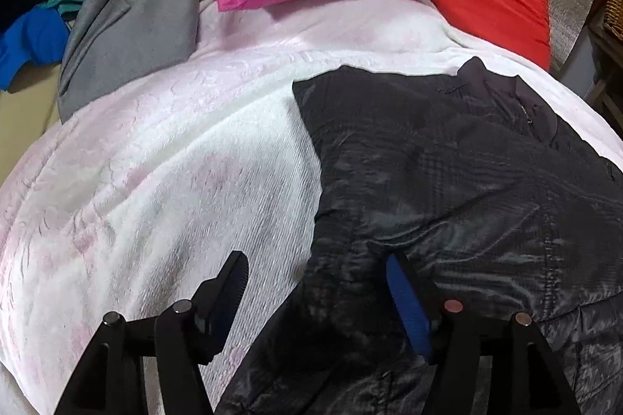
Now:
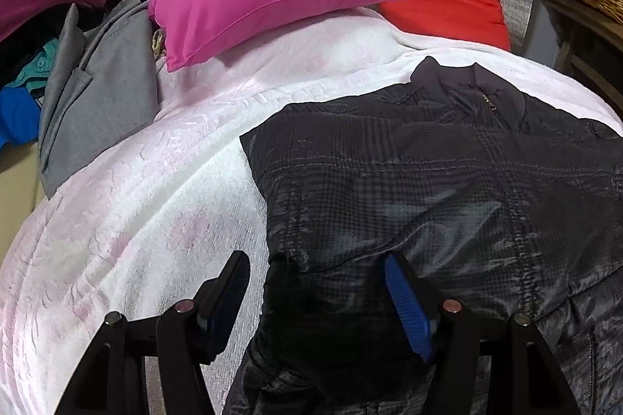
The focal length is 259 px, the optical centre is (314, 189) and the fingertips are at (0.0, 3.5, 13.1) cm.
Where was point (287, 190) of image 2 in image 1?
[355, 147]
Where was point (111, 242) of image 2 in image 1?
[128, 172]
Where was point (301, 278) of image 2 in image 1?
[357, 242]
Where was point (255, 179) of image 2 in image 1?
[309, 130]
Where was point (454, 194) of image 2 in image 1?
[502, 187]
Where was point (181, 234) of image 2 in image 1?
[209, 174]
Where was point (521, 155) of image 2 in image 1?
[554, 169]
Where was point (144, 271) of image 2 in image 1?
[161, 207]
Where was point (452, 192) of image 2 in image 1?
[501, 186]
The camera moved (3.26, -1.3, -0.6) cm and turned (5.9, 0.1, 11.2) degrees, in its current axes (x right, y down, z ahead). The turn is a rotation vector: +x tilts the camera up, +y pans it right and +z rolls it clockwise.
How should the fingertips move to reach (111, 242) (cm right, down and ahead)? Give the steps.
Same point in image 1: (128, 172)
Lens distortion: too large to triangulate
Estimated depth ≈ 19.0 cm
Right of the camera ≈ -19.7 cm
Down from the camera ≈ 5.2 cm
From the fingertips = (right, down, depth) - fingertips = (-19.7, 5.2, 19.0) - (0.0, 3.5, 13.1) = (-19.7, 1.7, 5.9) cm
Would the fingertips close on that exact spot? no
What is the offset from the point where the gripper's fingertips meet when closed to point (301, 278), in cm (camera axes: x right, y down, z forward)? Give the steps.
Same point in image 1: (357, 242)
Lens distortion: small
Without the rotation = (357, 242) rotated by (-5.9, -0.1, -11.2) degrees = (370, 261)
Parallax in x = 370 - 301 = 69 px
Pixels from centre = 370 - 314 = 56 px
Depth = (focal length · move right - pixels from centre · move ahead) / parallax = (259 · 3.26 - 56 · (-0.6)) / 69 = (844.34 - (-33.6)) / 69 = 877.94 / 69 = 12.7 cm
Right of the camera ≈ -0.7 cm
Down from the camera ≈ 4.6 cm
From the fingertips = (right, down, depth) - fingertips = (-0.7, 4.6, 12.7) - (0.0, 3.5, 13.1) = (-0.7, 1.1, -0.4) cm
Would the fingertips close on that exact spot? yes
